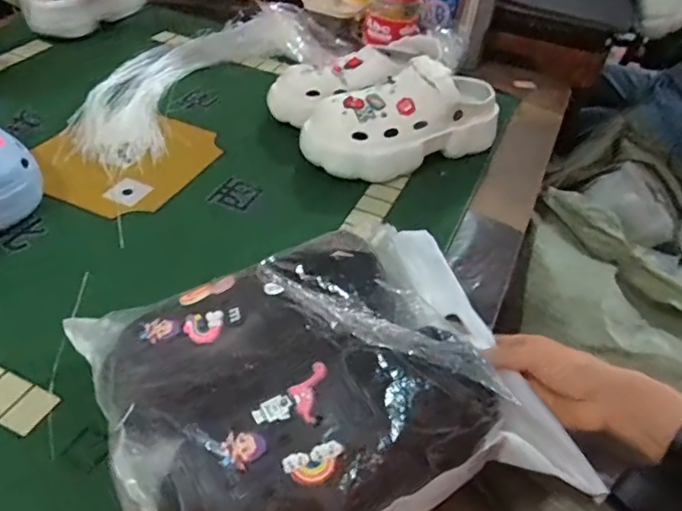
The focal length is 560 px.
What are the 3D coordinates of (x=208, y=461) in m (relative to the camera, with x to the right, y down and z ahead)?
(-0.082, 0.127, 0.345)

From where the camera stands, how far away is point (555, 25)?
1001 millimetres

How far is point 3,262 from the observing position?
0.582 m

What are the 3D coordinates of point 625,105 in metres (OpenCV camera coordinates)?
(0.721, -0.381, 1.412)

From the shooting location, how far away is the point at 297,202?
69.4 centimetres

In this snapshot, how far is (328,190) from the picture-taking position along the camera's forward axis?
2.356 ft

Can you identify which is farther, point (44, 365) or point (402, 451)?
point (44, 365)

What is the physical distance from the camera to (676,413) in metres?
0.404

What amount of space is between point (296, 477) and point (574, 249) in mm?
587

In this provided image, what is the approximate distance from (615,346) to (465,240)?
21.9 cm

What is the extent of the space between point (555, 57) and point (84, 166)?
85.7 centimetres

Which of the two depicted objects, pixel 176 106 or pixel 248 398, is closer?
pixel 248 398

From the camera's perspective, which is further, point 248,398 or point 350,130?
point 350,130

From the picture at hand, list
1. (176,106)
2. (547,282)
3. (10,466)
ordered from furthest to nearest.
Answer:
1. (176,106)
2. (547,282)
3. (10,466)

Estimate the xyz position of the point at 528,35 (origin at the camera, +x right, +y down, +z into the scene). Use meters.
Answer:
(0.361, -0.424, 1.070)

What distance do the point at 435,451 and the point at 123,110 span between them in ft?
2.164

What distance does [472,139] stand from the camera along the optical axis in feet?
2.543

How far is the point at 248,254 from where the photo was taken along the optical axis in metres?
0.627

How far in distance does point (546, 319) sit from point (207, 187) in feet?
1.513

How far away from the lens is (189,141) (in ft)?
2.508

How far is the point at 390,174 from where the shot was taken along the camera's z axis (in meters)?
0.727

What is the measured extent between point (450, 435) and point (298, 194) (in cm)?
40.8

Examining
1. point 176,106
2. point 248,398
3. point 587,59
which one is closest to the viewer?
point 248,398
